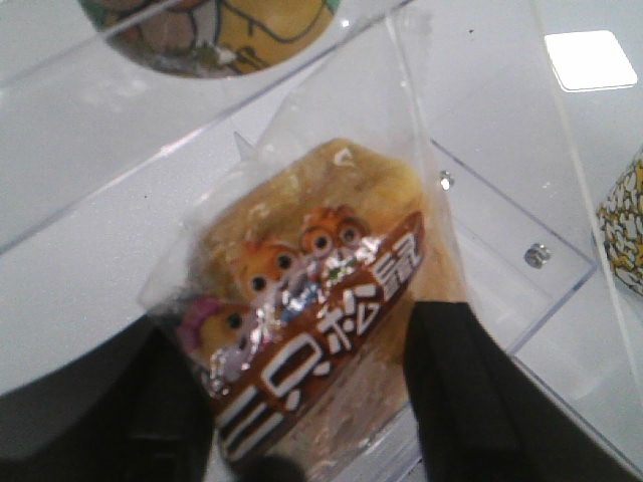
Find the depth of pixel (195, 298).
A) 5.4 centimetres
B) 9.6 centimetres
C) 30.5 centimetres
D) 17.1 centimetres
B
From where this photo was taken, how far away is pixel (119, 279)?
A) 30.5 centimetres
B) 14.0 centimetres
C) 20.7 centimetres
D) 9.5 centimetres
A
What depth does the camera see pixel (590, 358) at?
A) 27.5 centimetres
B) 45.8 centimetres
A
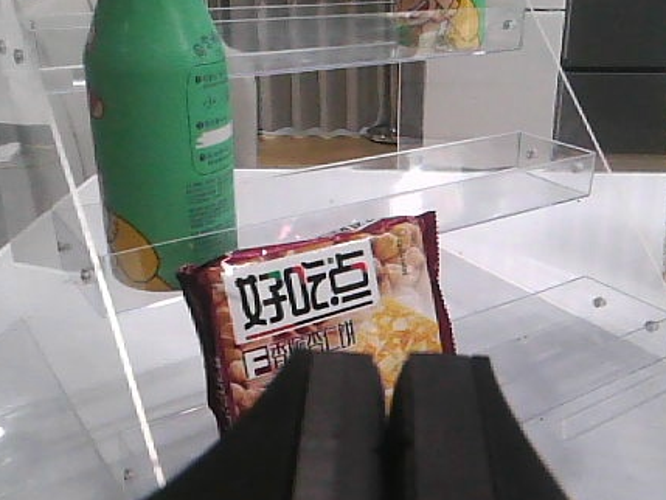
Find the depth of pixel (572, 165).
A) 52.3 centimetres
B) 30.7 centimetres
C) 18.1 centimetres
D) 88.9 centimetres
A
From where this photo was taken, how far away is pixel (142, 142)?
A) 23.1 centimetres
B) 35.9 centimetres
B
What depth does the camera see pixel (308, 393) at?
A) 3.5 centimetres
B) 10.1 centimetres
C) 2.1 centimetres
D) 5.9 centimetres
B
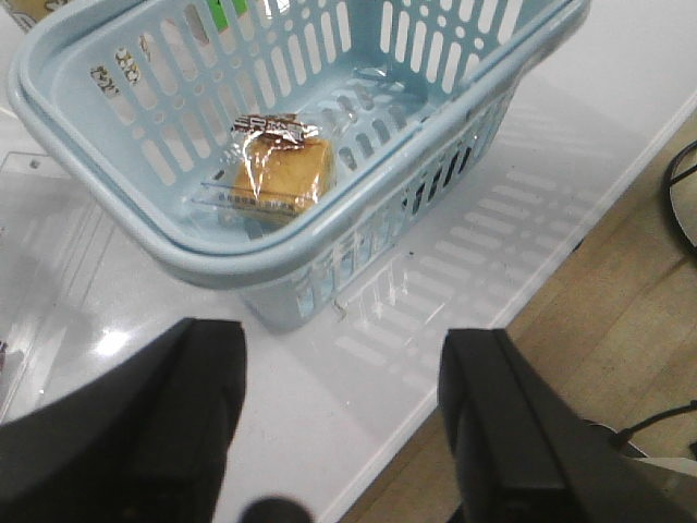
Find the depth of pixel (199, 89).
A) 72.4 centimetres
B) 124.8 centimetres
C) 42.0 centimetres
C
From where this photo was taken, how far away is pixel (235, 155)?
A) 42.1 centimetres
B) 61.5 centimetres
A
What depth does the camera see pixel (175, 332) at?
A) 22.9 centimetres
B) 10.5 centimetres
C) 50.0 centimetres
B
